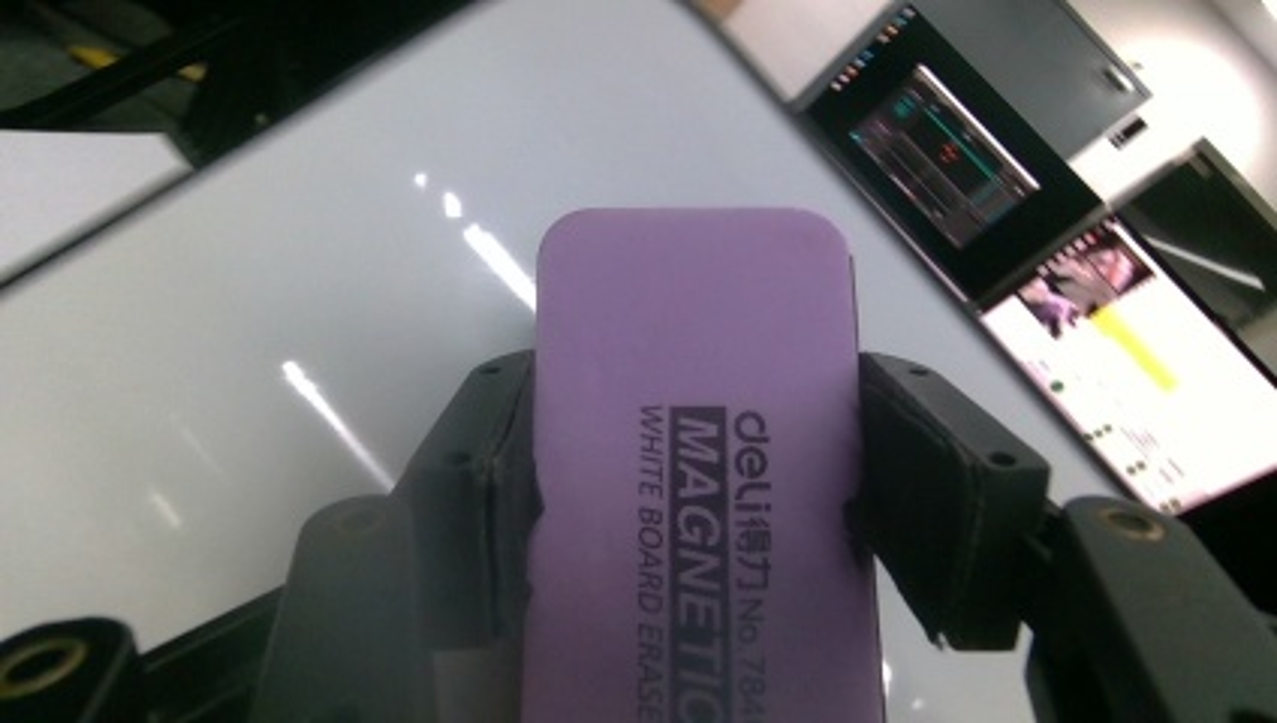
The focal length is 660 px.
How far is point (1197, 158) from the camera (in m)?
3.303
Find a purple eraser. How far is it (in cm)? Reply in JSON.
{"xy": [703, 613], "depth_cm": 8.5}
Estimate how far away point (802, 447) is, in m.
0.087
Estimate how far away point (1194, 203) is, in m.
3.326
